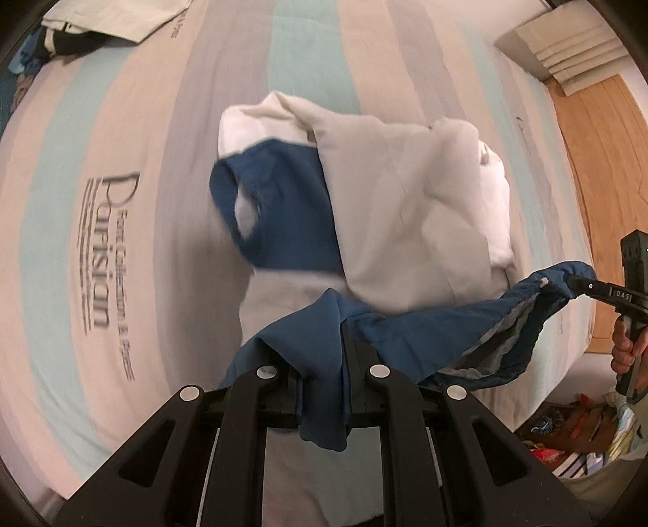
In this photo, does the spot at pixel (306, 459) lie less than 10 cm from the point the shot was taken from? no
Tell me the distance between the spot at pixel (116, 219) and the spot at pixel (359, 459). roughly 426 mm
